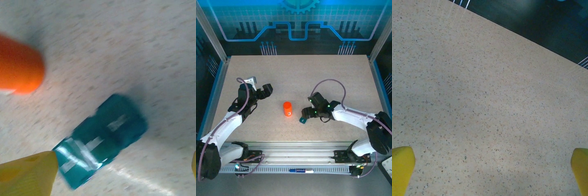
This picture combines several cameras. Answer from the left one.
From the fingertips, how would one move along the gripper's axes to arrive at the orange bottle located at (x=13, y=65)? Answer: 0.091 m to the left, 0.040 m up, 0.061 m forward
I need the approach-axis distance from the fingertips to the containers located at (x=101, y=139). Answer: ~0.033 m
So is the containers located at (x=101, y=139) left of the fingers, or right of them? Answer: Left
